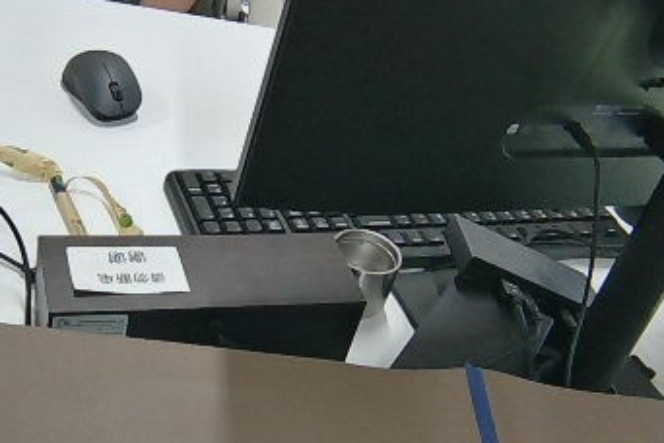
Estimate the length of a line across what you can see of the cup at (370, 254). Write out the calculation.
Physical span ≈ 5.8 cm
Edge pixels: (362, 230), (386, 296)
Span in pixels = √((386 - 362)² + (296 - 230)²) = 70 px
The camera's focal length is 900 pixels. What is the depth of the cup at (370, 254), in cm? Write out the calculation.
Depth = focal length × physical span / span in pixels = 900 × 5.8 / 70 = 74.6 cm
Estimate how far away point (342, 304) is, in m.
0.638
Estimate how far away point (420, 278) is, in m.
0.775
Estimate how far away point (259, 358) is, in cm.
52.6
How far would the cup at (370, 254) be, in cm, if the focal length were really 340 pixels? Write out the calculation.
Depth = focal length × physical span / span in pixels = 340 × 5.8 / 70 = 28.2 cm
